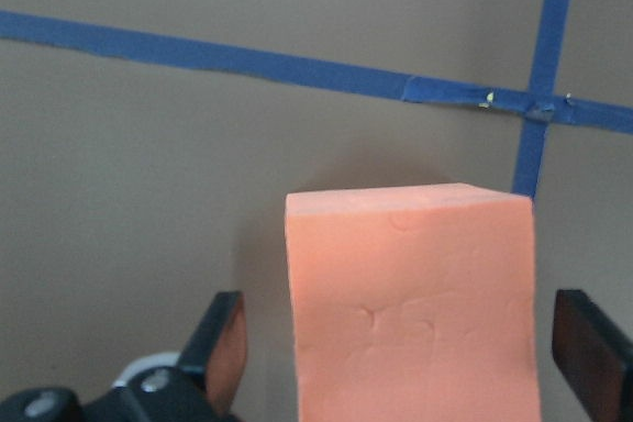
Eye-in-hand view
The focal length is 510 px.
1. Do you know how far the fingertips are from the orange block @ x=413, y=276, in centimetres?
Approx. 4.1 centimetres
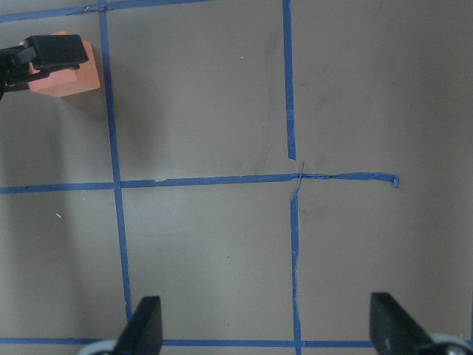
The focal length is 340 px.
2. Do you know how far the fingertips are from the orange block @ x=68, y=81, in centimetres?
Approx. 36.5 centimetres
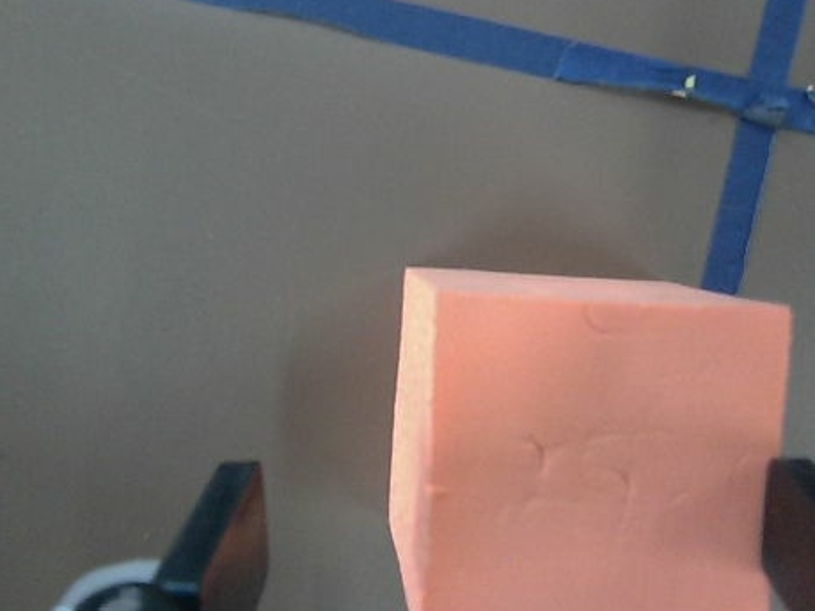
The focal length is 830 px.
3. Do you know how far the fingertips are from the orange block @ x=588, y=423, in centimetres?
Approx. 3.0 centimetres
